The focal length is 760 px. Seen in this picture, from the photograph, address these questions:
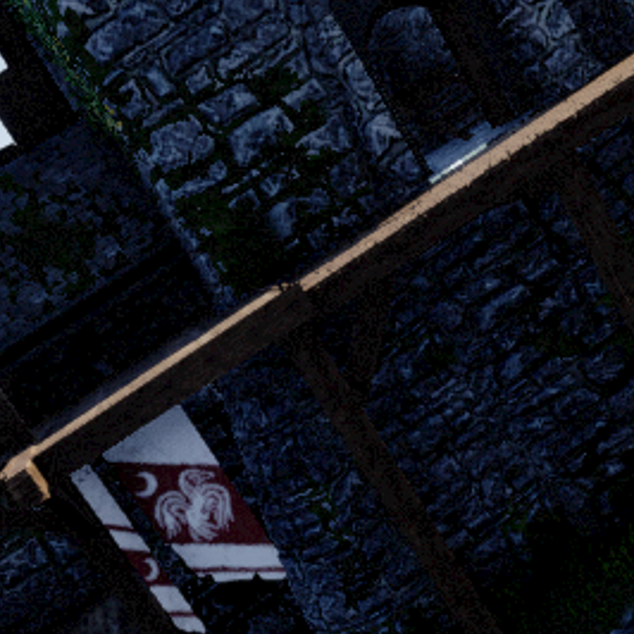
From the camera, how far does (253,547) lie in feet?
30.6

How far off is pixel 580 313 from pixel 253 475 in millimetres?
5697

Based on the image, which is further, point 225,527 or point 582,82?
point 582,82

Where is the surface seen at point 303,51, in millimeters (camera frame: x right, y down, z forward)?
(-264, -3947, 12082)

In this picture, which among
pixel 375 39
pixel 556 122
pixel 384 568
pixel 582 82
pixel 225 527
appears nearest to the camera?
pixel 225 527

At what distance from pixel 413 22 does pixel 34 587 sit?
1525 centimetres

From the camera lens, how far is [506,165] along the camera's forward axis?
976cm

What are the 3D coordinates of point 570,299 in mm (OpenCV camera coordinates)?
(3897, -196, 12404)

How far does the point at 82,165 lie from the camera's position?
43.4 feet

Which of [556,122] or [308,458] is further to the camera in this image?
[308,458]

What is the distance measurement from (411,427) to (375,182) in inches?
153

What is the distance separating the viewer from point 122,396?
8537mm

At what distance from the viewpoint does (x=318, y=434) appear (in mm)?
11128

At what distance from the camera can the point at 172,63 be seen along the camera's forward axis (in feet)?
38.0

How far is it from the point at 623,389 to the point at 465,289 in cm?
291

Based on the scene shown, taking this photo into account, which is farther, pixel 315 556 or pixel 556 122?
pixel 315 556

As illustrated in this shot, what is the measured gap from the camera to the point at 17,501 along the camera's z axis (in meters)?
7.60

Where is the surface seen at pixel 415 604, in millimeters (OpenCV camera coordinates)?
(1420, 4250, 10961)

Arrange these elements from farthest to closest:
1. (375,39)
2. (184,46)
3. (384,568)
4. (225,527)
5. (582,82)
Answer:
(375,39)
(582,82)
(184,46)
(384,568)
(225,527)

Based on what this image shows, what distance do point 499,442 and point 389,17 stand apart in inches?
489

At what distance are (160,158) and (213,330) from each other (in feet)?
10.4

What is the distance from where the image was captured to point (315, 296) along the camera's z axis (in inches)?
361

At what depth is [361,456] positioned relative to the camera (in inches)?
367
